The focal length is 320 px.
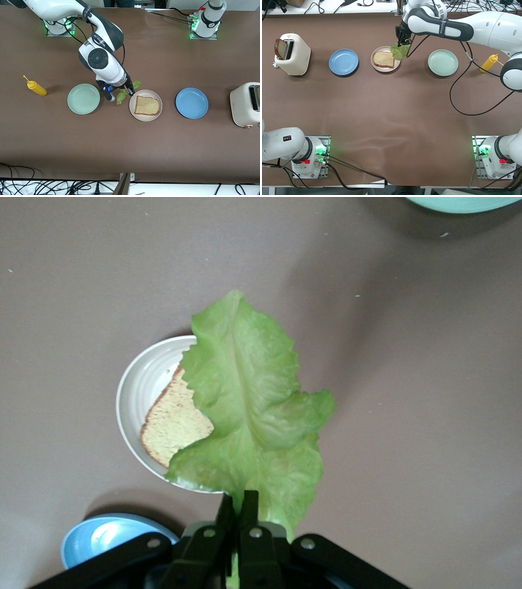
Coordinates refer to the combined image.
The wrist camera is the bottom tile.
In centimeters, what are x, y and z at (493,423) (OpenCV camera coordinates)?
(26.0, 3.3, 35.2)

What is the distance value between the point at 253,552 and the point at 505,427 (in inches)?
14.60

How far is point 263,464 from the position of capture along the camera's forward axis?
0.151 metres

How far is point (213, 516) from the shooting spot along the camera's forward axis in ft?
1.465

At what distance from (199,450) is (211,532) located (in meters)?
0.039

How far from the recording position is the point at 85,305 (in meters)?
0.337

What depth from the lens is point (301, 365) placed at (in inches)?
13.54

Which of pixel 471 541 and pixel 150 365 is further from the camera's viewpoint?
pixel 471 541

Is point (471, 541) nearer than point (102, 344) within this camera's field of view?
No

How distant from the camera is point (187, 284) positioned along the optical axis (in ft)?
1.046

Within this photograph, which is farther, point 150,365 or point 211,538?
point 150,365

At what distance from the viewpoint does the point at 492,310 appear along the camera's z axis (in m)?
0.303

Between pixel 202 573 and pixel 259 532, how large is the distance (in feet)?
0.105

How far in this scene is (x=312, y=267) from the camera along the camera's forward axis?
302mm

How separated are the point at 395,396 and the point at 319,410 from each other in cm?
23.5

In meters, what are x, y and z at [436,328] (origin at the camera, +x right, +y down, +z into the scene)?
(0.175, -0.066, 0.315)

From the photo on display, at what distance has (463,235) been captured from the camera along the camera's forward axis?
278mm
